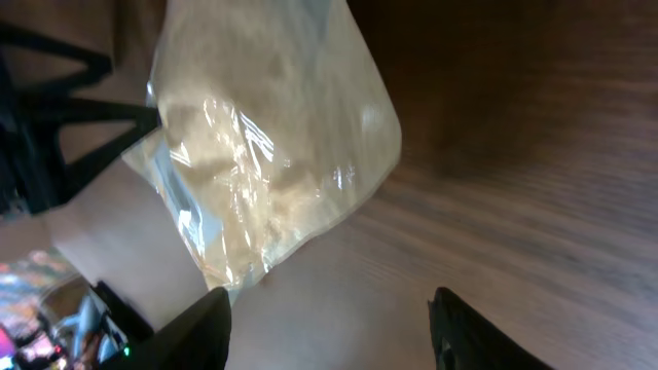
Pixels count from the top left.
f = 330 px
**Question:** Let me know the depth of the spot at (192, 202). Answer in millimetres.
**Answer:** Somewhere near 232 mm.

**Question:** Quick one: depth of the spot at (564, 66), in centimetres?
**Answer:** About 8.8 cm.

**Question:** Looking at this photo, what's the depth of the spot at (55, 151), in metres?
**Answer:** About 0.174 m.

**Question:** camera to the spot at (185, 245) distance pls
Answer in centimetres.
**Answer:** 29.3 cm or so.

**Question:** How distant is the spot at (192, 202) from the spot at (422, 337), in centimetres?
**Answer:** Best guess: 16.8 cm.

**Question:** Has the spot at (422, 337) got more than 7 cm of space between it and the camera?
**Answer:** yes

